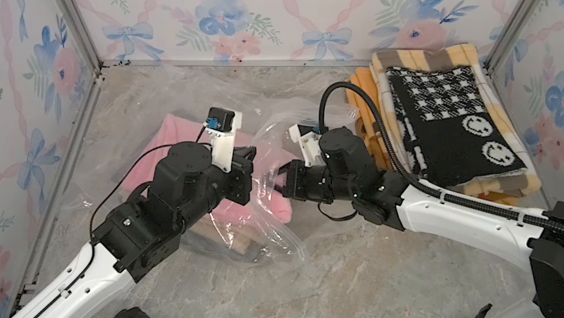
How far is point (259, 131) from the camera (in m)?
0.707
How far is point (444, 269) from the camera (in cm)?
86.8
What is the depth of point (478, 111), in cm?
96.5
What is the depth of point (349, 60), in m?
1.278
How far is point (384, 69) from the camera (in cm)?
107.5
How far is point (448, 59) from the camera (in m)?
1.107
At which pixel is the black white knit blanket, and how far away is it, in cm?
(413, 89), 100.9 cm
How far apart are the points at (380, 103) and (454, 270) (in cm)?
41.0
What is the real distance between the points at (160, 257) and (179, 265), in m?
0.387
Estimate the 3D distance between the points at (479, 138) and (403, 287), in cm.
35.8
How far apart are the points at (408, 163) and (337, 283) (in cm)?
29.7
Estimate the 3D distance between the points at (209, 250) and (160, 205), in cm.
34.9
